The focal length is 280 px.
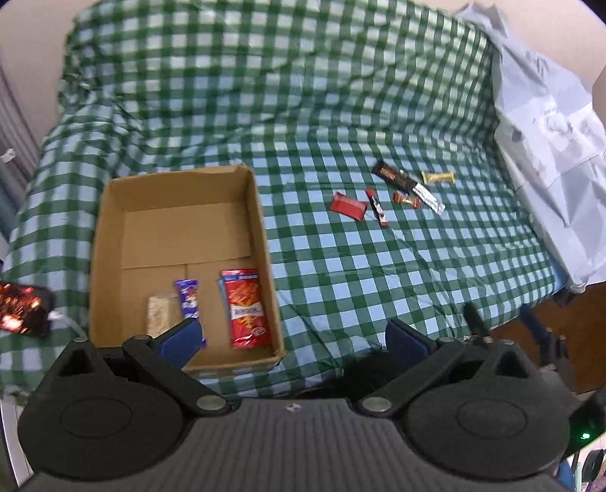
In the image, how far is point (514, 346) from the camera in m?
0.075

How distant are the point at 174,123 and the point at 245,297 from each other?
1.615 ft

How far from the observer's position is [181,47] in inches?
18.65

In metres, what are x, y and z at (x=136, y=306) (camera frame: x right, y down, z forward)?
(-0.279, 0.095, 0.435)

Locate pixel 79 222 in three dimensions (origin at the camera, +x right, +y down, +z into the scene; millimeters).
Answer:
(-370, -51, 376)

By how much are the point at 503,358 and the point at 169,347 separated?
0.128 meters

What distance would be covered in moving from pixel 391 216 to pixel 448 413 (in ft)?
2.108

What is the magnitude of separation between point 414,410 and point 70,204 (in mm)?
538

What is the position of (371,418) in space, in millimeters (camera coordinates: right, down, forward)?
(17, 37, 53)

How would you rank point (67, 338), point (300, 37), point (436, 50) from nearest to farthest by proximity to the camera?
point (67, 338) → point (300, 37) → point (436, 50)

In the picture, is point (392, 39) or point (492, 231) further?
point (492, 231)

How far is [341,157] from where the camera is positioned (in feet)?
2.323

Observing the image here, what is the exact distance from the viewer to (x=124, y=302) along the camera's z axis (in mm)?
431

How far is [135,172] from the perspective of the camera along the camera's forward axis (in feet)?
1.902

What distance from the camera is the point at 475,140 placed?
85.3 cm

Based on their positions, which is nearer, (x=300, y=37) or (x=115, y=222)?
(x=115, y=222)

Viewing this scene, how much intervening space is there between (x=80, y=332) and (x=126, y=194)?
0.273 meters

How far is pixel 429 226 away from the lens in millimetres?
656

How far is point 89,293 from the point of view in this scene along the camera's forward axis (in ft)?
1.194

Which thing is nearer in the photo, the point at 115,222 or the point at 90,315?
the point at 90,315

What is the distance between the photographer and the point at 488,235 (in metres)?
0.680

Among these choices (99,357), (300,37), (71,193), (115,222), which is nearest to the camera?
(99,357)

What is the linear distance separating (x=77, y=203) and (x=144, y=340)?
45.4 cm
